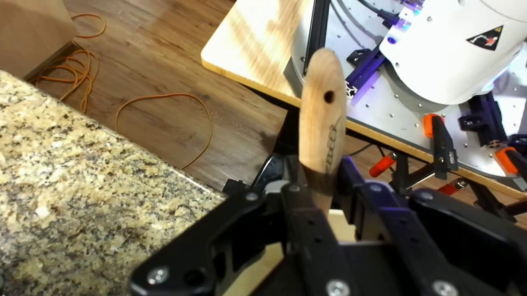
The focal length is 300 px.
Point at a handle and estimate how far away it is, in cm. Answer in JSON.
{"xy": [322, 108], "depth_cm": 14.0}
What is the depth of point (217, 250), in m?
0.094
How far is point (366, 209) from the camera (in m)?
0.118
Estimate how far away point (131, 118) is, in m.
1.388
